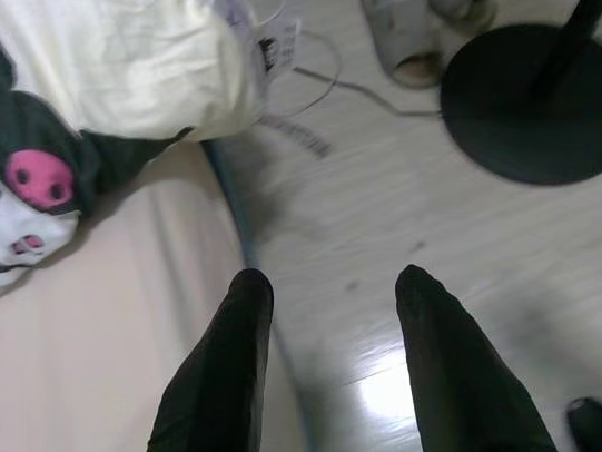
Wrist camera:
From the viewpoint of this photo, pixel (260, 251) is 78 cm away.
Measured from the camera, pixel (393, 258) is 73 cm away.
The distance between the lens and pixel (325, 192) is 80 cm.
Of the pair pixel (357, 281) and pixel (79, 229), the one farther out is pixel (357, 281).
When pixel (303, 158) and pixel (105, 166) are compared by distance to the camera, the closer is pixel (105, 166).
In the real scene, pixel (260, 251) and pixel (357, 281) are separated by 17 cm, point to point.
